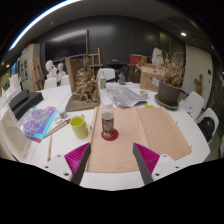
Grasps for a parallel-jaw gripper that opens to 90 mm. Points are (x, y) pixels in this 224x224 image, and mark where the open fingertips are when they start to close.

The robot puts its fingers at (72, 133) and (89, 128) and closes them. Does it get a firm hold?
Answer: No

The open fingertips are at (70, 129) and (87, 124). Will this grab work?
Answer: Yes

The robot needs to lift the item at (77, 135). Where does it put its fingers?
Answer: [[70, 128], [86, 122]]

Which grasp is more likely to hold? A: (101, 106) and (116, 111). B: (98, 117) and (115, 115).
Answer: A

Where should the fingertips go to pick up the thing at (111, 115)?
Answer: [[99, 110], [115, 109]]

